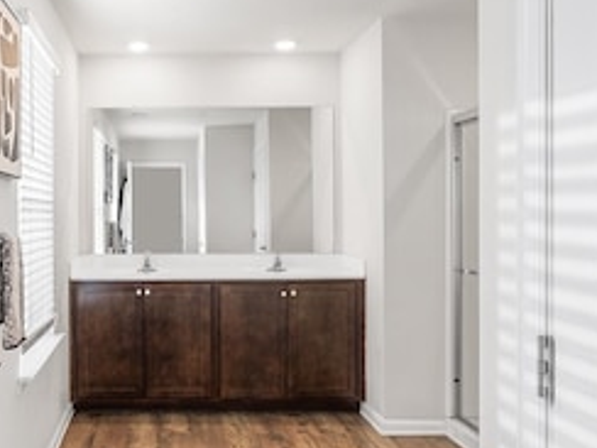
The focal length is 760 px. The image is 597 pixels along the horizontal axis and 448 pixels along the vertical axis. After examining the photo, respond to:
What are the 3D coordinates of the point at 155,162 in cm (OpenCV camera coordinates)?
(-105, -44, 536)

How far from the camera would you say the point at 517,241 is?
1.42 m

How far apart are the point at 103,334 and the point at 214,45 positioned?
2.06 m

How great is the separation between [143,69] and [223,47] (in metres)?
0.60

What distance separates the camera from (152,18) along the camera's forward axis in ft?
14.0

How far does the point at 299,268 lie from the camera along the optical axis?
5383mm

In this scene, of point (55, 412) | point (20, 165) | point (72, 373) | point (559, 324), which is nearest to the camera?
point (559, 324)

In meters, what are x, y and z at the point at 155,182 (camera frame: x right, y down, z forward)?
(-1.05, -0.30, 5.34)

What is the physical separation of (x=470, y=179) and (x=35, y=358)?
271 centimetres

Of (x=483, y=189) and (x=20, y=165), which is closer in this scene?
(x=483, y=189)

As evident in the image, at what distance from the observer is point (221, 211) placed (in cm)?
538

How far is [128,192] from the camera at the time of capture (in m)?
5.28

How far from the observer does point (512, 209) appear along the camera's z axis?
4.75 feet

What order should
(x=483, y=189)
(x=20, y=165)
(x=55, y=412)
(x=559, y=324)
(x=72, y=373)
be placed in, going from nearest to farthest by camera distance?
(x=559, y=324) < (x=483, y=189) < (x=20, y=165) < (x=55, y=412) < (x=72, y=373)

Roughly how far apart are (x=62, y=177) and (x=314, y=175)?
6.20ft

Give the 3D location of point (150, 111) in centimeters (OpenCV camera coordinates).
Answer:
(-106, -80, 524)

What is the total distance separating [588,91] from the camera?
1.25 metres

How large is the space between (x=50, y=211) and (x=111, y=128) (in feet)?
4.71

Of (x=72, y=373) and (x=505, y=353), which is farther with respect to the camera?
(x=72, y=373)

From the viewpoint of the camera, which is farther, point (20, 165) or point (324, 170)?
point (324, 170)

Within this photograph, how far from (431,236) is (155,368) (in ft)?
6.40

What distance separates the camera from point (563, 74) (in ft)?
4.28

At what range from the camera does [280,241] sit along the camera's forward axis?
542cm
